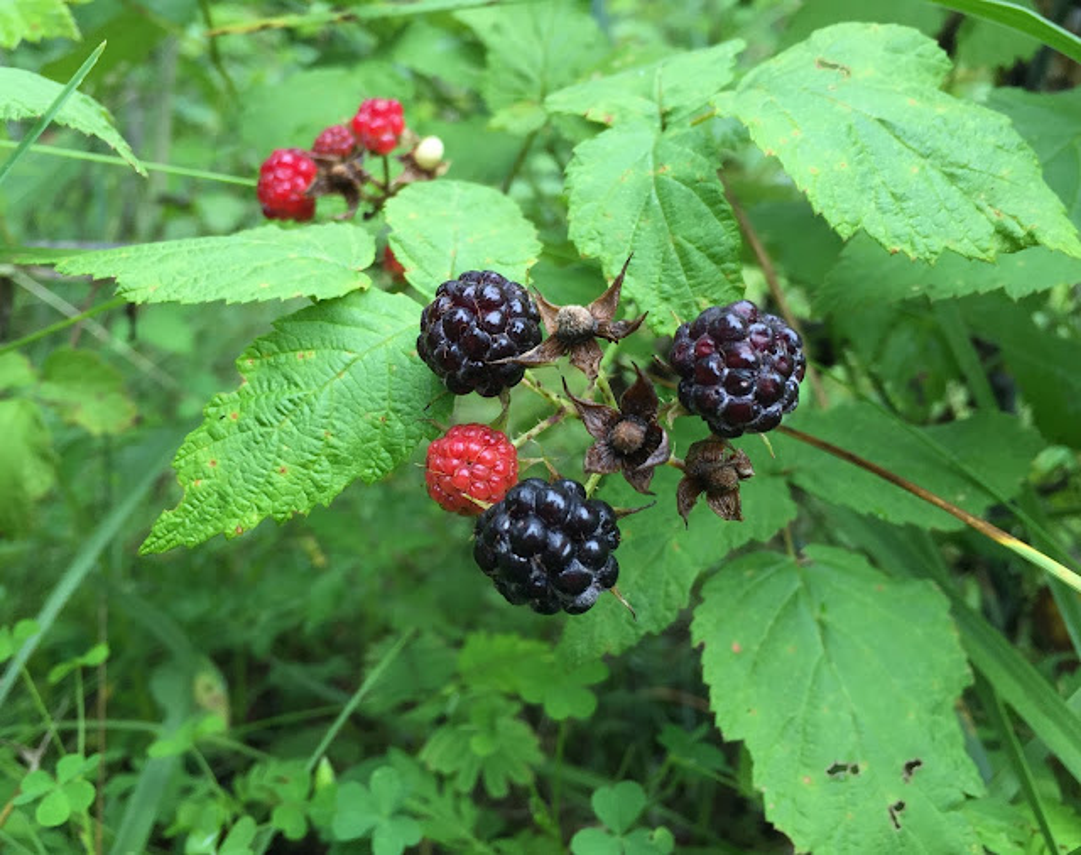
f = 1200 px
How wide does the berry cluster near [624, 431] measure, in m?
Close to 0.037 m.

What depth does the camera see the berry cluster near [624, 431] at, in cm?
About 11.2 cm from the camera.

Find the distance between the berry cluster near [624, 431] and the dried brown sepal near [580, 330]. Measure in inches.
About 0.4 in apart.

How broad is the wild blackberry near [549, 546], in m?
The wild blackberry near [549, 546]: about 0.014 m.

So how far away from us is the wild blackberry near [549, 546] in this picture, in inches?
I'd say 4.3 in.

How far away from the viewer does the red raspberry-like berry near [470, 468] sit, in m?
It's 0.116 m away.

